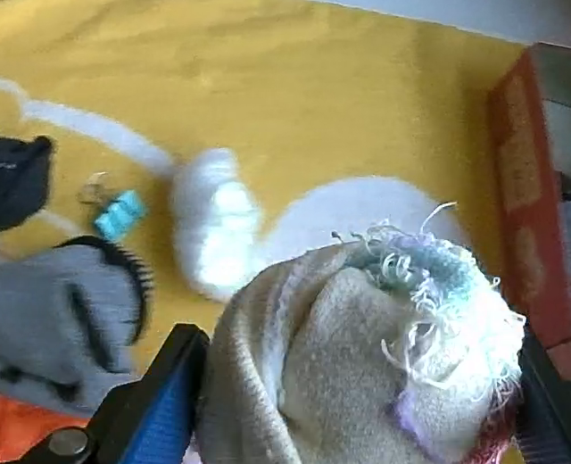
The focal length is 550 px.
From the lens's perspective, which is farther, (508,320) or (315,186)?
(315,186)

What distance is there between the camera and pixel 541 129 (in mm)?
283

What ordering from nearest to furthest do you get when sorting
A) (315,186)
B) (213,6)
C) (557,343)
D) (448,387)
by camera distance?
(448,387) → (557,343) → (315,186) → (213,6)

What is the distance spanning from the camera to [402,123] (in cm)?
33.6

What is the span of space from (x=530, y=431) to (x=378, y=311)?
0.124 ft

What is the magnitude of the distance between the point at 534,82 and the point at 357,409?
0.273 m

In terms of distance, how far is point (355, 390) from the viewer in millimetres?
94

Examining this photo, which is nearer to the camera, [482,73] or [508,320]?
[508,320]

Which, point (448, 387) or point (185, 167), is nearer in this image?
point (448, 387)

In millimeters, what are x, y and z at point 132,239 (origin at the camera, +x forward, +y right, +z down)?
(274, -79, 5)

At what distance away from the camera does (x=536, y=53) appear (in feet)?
1.046

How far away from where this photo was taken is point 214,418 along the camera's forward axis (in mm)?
104

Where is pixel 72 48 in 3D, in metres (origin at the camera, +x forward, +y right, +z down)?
(0.314, -0.137, -0.111)

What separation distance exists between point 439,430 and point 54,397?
0.142 m

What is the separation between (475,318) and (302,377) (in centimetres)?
3.4

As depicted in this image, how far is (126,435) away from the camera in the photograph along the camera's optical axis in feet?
0.272

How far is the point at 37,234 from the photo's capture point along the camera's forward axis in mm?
265

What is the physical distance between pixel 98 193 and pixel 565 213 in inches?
10.07

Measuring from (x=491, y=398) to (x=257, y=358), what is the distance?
44mm

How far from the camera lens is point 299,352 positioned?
10.0cm

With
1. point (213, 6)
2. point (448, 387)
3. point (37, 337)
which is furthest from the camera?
point (213, 6)

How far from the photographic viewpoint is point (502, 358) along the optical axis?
0.312 feet

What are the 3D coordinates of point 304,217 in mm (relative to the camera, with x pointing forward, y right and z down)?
(297, 10, -8)
